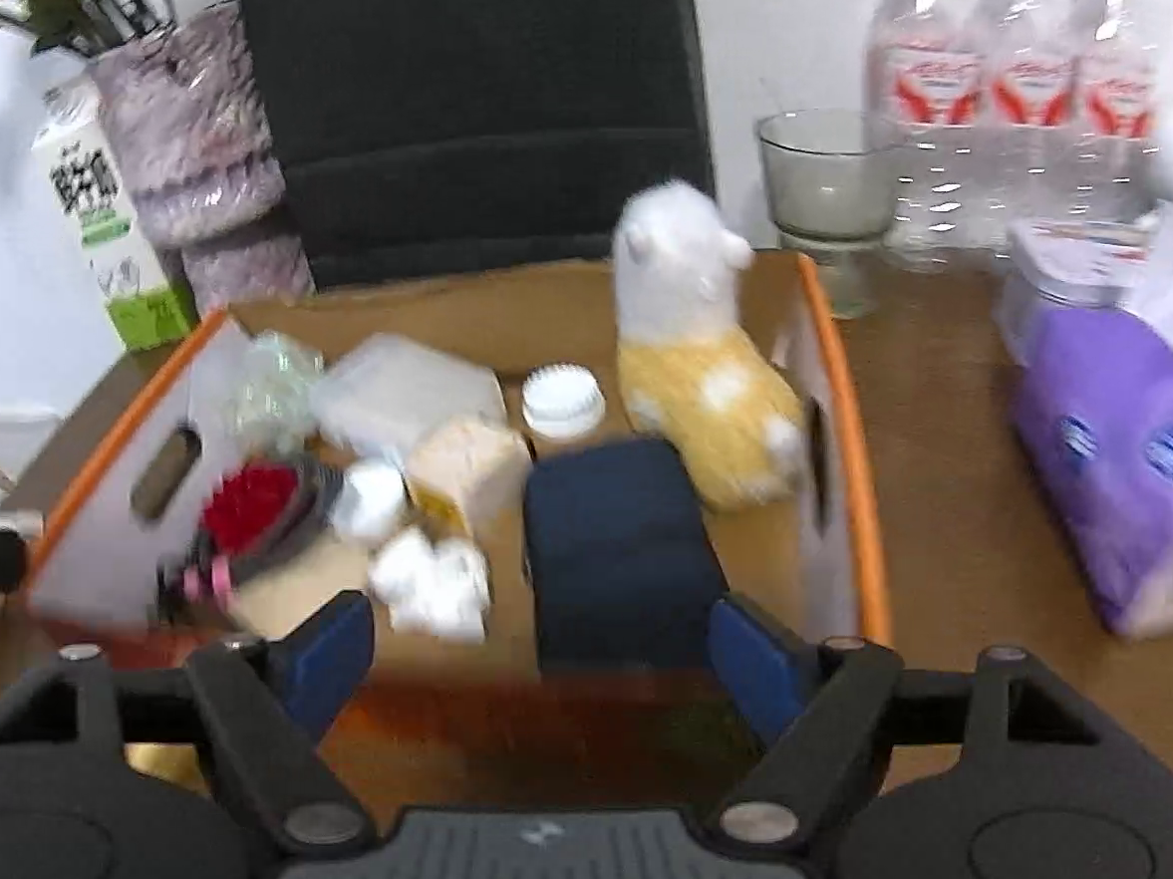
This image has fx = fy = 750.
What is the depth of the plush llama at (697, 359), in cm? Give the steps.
Real span ≈ 13.0 cm
Edge pixels: (644, 192), (745, 505)
Span in pixels = √((745 - 644)² + (505 - 192)²) = 329 px
Distance from the camera = focal length · real span / span in pixels = 750 · 13.0 / 329 = 29.6 cm
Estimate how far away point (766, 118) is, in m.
0.394
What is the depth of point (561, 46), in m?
0.332
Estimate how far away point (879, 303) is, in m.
0.405
